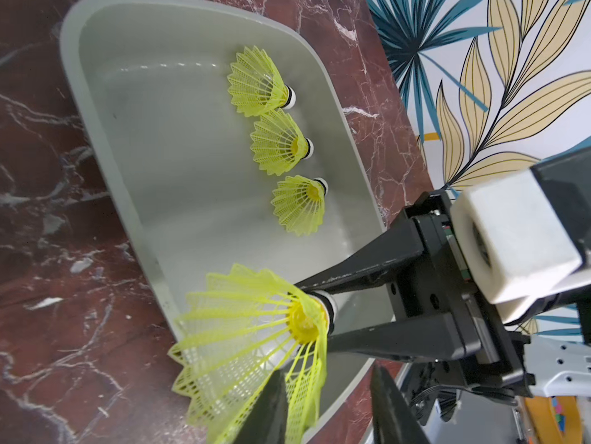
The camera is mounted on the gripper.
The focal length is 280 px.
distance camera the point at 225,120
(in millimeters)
313 mm
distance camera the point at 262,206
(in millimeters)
320 mm
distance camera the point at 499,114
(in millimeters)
528 mm
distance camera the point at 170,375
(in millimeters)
240 mm
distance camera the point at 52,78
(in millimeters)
235 mm
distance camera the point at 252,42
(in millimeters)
309 mm
